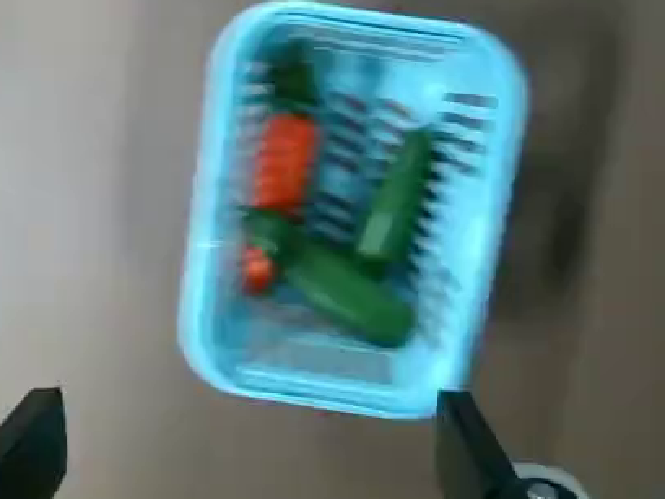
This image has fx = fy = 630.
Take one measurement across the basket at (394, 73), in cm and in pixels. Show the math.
Physical size ≈ 26.8 cm
Opposite edges: (321, 406), (377, 14)
Size in pixels = √((377 − 321)² + (406 − 14)²) = 396 px
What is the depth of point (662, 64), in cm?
54.7
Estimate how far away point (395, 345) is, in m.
0.515
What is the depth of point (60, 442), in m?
0.141
